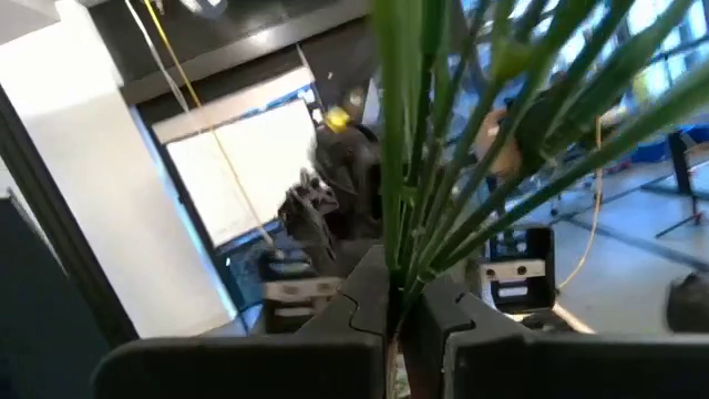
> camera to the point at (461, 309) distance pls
7 cm
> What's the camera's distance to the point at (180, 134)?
327 cm
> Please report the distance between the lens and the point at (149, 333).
335 cm
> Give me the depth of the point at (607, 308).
189 cm
